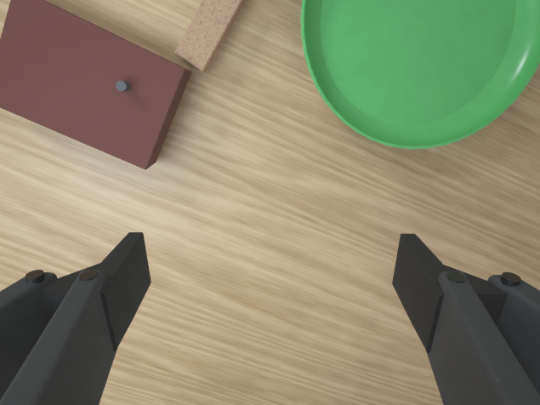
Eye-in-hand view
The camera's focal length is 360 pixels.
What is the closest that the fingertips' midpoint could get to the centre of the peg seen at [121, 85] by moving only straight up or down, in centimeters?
10.4 cm
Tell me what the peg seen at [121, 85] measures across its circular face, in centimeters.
0.6 cm
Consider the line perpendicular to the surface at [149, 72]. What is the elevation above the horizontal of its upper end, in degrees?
90°
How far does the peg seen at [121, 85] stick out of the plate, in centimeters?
0.9 cm
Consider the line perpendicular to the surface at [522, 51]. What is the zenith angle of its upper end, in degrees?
40°
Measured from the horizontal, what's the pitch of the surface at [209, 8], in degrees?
0°
